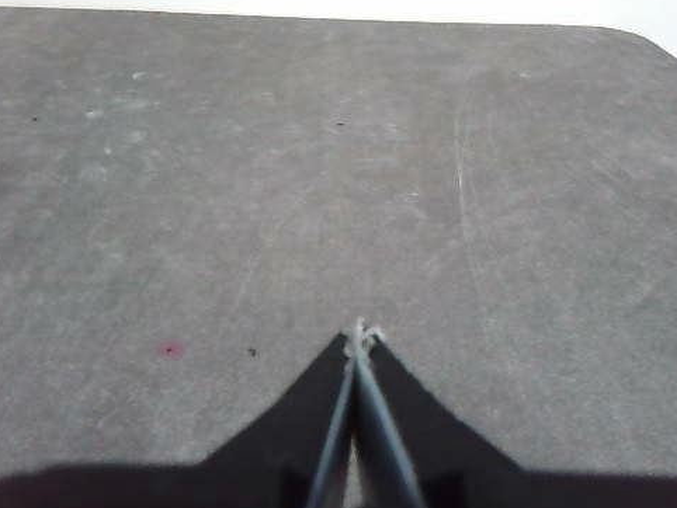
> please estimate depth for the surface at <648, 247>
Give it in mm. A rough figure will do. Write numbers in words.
Three hundred eighty-two millimetres
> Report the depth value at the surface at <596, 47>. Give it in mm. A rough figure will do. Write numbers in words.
Six hundred ninety-nine millimetres
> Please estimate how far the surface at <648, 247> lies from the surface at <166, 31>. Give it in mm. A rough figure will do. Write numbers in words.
Five hundred eleven millimetres
